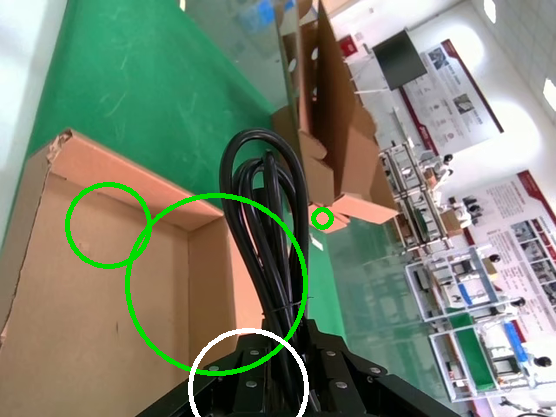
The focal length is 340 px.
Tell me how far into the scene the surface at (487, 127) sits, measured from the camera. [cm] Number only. 559
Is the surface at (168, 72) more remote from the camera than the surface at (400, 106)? Nope
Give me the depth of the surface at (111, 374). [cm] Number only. 25
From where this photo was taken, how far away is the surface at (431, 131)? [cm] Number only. 602
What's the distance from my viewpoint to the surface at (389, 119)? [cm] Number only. 636
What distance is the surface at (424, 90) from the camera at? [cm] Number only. 626
